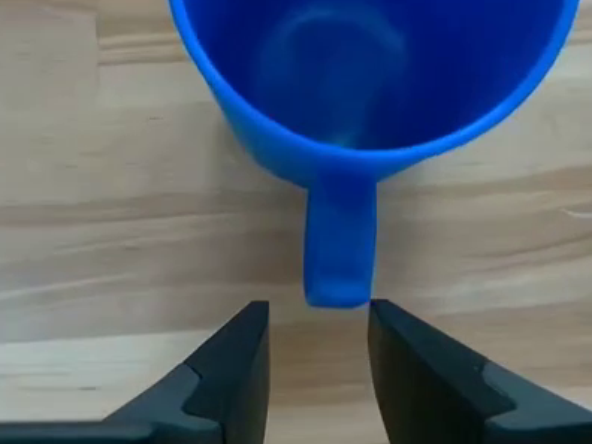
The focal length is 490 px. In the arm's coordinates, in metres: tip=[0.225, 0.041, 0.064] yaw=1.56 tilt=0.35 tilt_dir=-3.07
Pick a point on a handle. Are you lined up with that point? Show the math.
Handle: at (340, 213)
Spot straight below the gripper: (323, 313)
Error right in the image ≈ 0.004 m
Error up in the image ≈ 0.025 m
Image right, in the arm's axes = (cos(yaw), sin(yaw)) = (cos(1.56), sin(1.56)) = (0.011, 1.000)
Image up, in the arm's axes = (-sin(yaw), cos(yaw)) = (-1.000, 0.011)
Move = error right × image right + error up × image up = 0.004 × (0.011, 1.000) + 0.025 × (-1.000, 0.011) = (-0.025, 0.004) m
New position = tip + move = (0.225, 0.041) + (-0.025, 0.004) = (0.200, 0.045) m
Distance to move = √((-0.025)² + 0.004²) = 0.025 m
Lined up (within 0.02 m)? 0.025 ≥ 0.02, so no
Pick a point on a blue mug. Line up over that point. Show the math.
Blue mug: at (367, 63)
Spot straight below the gripper: (323, 313)
Error right in the image ≈ 0.020 m
Error up in the image ≈ 0.086 m
Image right, in the arm's axes = (cos(yaw), sin(yaw)) = (cos(1.56), sin(1.56)) = (0.011, 1.000)
Image up, in the arm's axes = (-sin(yaw), cos(yaw)) = (-1.000, 0.011)
Move = error right × image right + error up × image up = 0.020 × (0.011, 1.000) + 0.086 × (-1.000, 0.011) = (-0.086, 0.021) m
New position = tip + move = (0.225, 0.041) + (-0.086, 0.021) = (0.139, 0.062) m
Distance to move = √((-0.086)² + 0.021²) = 0.089 m
Already lined up (within 0.02 m)? 0.089 ≥ 0.02, so no
